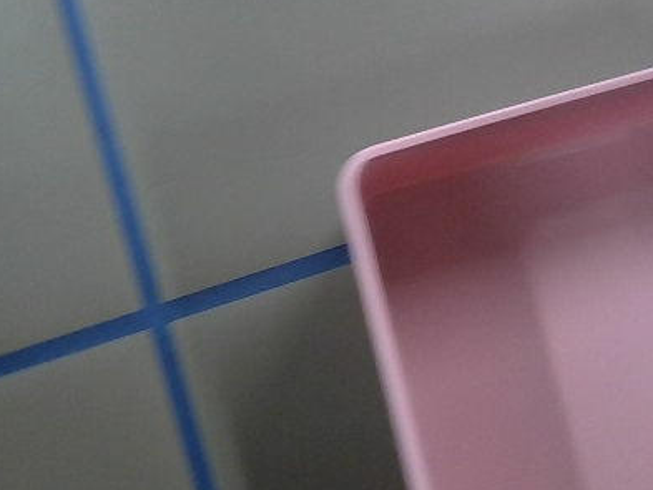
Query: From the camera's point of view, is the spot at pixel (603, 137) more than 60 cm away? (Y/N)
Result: N
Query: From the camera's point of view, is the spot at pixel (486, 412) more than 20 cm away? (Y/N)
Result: Y
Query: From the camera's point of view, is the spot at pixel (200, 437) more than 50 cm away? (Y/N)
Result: N
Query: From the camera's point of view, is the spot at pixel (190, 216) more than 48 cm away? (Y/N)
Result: N
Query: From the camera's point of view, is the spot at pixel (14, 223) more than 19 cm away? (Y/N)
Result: Y
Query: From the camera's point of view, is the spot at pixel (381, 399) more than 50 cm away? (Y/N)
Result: N
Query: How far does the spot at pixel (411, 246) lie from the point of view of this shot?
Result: About 36.5 cm
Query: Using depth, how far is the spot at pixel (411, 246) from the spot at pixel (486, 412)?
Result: About 8.5 cm
